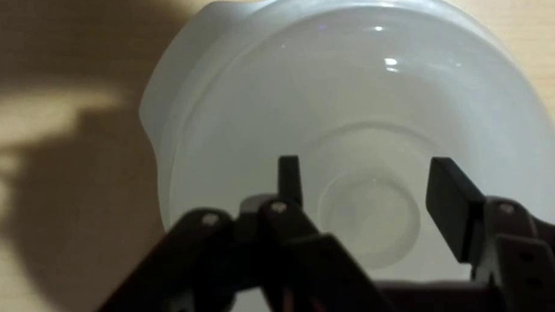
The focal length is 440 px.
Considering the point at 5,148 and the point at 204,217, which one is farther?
the point at 5,148

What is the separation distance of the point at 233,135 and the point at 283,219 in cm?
8.6

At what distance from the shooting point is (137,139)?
1.044 feet

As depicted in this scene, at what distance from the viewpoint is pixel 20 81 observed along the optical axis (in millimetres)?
307

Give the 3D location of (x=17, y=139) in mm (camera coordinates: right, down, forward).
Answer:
(-184, -12, 317)

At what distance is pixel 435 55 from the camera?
0.19 m

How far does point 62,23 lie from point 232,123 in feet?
0.58

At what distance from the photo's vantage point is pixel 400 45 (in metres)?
0.19

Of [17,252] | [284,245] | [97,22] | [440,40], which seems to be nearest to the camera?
[284,245]

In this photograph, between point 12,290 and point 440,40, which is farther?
point 12,290

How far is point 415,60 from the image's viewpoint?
0.624ft

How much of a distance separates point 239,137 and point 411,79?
80 mm

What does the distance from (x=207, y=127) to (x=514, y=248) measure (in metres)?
0.13

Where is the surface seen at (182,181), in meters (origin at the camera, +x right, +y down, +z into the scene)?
(-0.043, 0.011, 0.201)

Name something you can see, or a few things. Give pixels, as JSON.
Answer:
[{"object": "cloudy white lid", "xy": [376, 73]}]

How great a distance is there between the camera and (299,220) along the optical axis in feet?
0.39

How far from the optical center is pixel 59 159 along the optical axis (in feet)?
1.05

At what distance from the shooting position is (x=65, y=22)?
299mm
